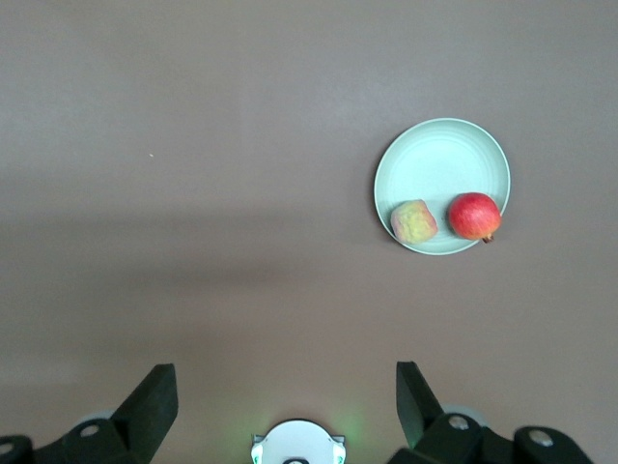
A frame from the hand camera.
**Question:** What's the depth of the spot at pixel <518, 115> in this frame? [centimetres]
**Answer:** 61.0 cm, roughly.

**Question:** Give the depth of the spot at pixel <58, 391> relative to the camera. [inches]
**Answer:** Roughly 28.8 in from the viewpoint.

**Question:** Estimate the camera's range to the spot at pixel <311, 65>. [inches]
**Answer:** Roughly 23.5 in.

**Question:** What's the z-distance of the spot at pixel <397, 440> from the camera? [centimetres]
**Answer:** About 75.0 cm.

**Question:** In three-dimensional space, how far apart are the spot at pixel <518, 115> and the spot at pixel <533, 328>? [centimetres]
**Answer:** That's roughly 38.8 cm.

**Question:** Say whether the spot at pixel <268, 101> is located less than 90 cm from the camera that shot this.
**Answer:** yes

